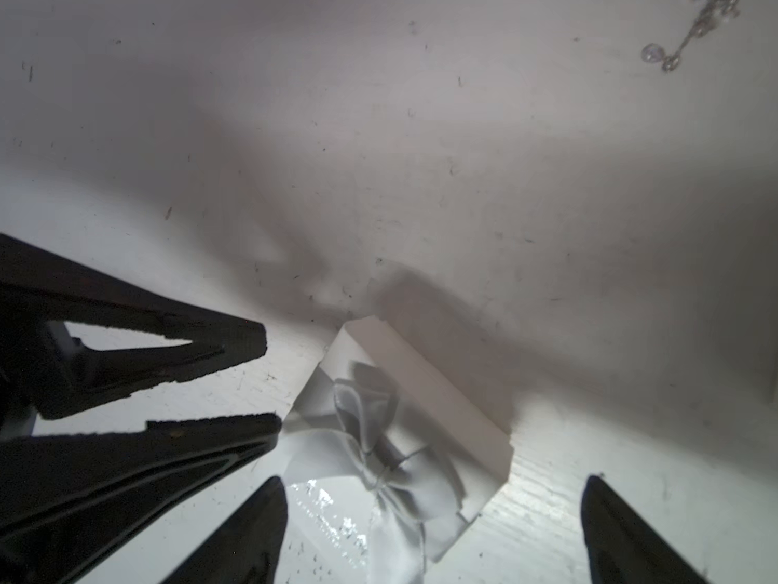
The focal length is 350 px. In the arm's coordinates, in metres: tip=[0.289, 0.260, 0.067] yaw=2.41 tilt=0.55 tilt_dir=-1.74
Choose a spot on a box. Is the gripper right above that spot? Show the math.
Box: at (396, 419)
Going straight down, the gripper lands at: (456, 460)
Error right in the picture: about -0.021 m
Error up in the picture: about 0.011 m
Picture right, in the arm's axes = (cos(yaw), sin(yaw)) = (cos(2.41), sin(2.41)) = (-0.744, 0.668)
Picture up, in the arm's axes = (-sin(yaw), cos(yaw)) = (-0.668, -0.744)
Move = error right * picture right + error up * picture up = -0.021 * (-0.744, 0.668) + 0.011 * (-0.668, -0.744) = (0.008, -0.022) m
Goal = tip + move = (0.289, 0.260) + (0.008, -0.022) = (0.297, 0.238) m
Distance to move = sqrt(0.008^2 + (-0.022)^2) = 0.023 m
Lined up (within 0.02 m)? 0.023 >= 0.02, so no
